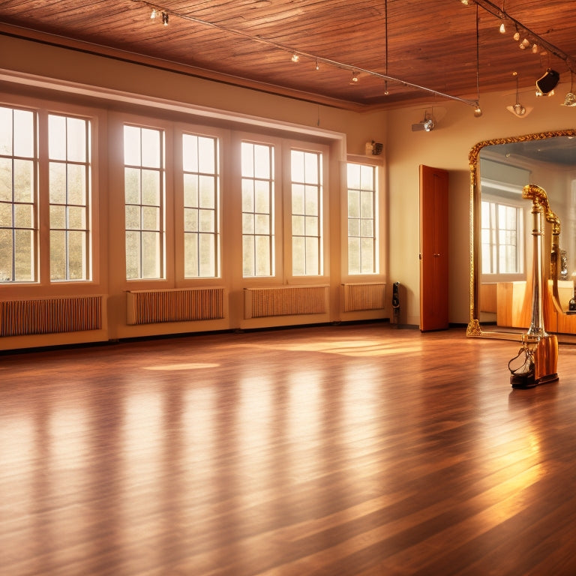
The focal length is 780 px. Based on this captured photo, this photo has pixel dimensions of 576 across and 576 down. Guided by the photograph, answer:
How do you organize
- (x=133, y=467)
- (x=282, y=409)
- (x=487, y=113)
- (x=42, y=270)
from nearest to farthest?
(x=133, y=467) → (x=282, y=409) → (x=42, y=270) → (x=487, y=113)

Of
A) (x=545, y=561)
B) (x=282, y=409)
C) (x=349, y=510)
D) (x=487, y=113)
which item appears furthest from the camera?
(x=487, y=113)

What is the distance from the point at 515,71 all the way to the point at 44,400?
301 inches

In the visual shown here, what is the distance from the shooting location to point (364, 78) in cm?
1084

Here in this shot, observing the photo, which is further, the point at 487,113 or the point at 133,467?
the point at 487,113

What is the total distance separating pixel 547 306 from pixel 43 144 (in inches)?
257

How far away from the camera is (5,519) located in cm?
303

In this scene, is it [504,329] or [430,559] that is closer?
[430,559]

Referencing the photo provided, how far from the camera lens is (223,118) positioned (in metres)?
10.5

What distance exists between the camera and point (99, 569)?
98.7 inches

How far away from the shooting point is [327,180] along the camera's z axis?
12297 millimetres

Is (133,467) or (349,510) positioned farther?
(133,467)

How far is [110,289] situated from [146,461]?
6.04m

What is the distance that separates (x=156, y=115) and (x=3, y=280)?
2979mm

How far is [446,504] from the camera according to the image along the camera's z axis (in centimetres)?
320

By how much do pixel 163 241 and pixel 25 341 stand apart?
7.64ft

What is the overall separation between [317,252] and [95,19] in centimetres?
538

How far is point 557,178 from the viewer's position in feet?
32.3

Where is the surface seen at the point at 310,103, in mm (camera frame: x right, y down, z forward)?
(335, -2802, 11750)

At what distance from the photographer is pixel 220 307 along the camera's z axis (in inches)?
429

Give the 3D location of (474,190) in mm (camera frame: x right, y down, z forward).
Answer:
(2686, -1400, 11172)

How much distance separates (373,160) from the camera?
41.6 ft

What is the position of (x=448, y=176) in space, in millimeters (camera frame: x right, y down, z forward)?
(2483, -1727, 12023)
